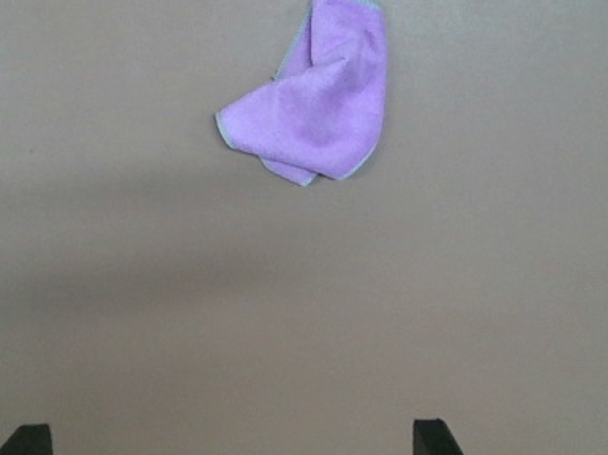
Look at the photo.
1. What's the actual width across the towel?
12.1 centimetres
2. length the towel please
18.2 centimetres
